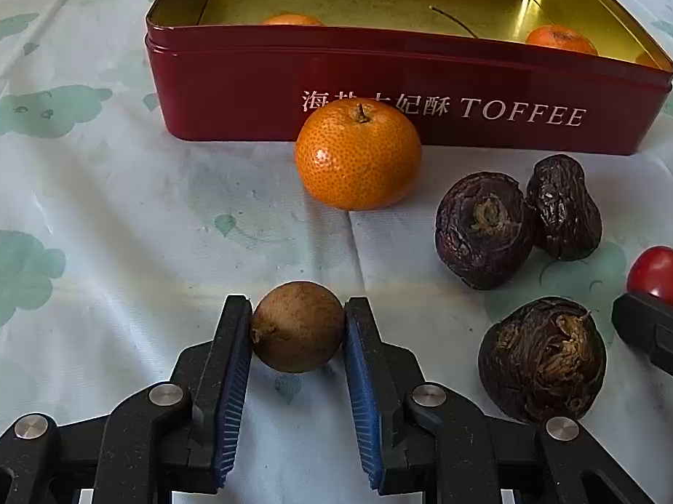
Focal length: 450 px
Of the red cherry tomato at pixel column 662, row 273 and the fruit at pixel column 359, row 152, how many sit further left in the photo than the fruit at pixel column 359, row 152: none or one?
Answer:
none
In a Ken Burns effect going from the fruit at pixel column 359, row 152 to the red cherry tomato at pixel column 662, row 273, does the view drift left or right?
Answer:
right
